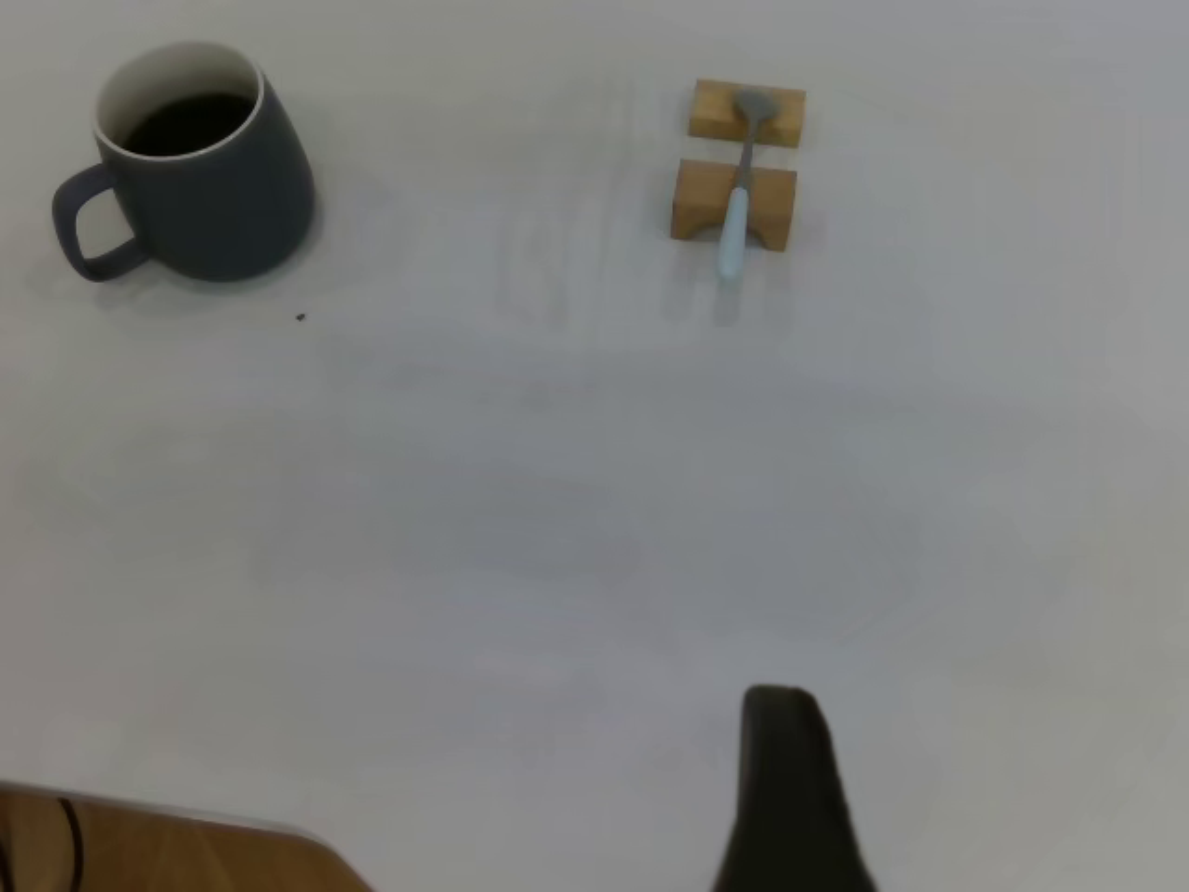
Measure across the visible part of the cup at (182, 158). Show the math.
True size ≈ 10.8 cm
Edge pixels: (181, 43), (184, 274)
Apparent size = √((184 - 181)² + (274 - 43)²) = 231 px
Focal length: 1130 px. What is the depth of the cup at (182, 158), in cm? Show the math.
Depth = focal length × true size / apparent size = 1130 × 10.8 / 231 = 52.8 cm
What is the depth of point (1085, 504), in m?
0.519
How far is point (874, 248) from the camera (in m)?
0.591
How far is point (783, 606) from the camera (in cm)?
49.4
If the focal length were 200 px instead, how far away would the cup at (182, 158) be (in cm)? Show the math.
Depth = focal length × true size / apparent size = 200 × 10.8 / 231 = 9.4 cm
